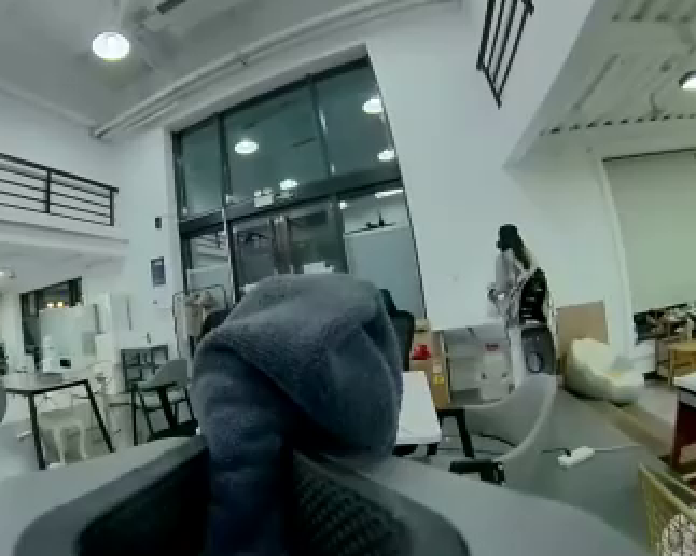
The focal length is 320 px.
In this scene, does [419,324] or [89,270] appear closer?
[419,324]

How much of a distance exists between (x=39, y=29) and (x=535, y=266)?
21.062ft

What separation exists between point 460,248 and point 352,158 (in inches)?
71.93

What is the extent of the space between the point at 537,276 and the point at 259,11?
4.911m

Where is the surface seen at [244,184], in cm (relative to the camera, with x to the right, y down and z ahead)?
(-151.6, -144.3, 466.1)

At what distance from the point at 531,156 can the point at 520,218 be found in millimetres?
756

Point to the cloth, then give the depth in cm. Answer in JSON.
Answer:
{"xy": [289, 369], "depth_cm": 8.4}

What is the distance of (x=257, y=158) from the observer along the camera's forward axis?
4.642 m

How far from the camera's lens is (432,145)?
12.867 ft

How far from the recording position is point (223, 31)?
405.3 cm

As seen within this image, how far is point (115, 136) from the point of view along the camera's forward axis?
4.610 meters

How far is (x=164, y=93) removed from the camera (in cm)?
407.2

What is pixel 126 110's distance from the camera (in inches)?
164.08

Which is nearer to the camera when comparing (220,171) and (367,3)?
(367,3)

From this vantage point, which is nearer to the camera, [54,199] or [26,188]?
[26,188]

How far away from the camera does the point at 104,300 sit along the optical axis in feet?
13.909

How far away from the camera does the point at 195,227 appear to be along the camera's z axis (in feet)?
15.352

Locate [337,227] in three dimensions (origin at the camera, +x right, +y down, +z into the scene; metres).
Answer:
(-0.130, -0.668, 4.343)
